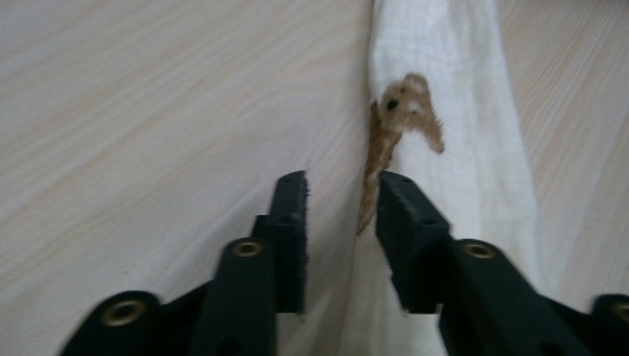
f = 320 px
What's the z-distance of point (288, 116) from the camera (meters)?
0.156 meters
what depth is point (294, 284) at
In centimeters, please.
7.8 centimeters
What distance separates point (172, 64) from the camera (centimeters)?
16.5 centimeters
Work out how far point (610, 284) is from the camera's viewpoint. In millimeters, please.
134 millimeters
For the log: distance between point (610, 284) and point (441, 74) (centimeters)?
12.1 centimeters
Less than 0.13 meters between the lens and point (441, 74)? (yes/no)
no
